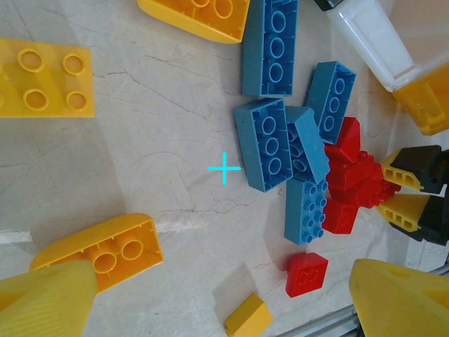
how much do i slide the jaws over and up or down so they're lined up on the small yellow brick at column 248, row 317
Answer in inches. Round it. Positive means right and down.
[1, 6]
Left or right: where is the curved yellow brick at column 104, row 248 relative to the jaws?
left
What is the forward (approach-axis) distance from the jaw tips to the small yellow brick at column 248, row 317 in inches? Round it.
4
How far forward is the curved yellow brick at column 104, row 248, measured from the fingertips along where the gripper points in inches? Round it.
2
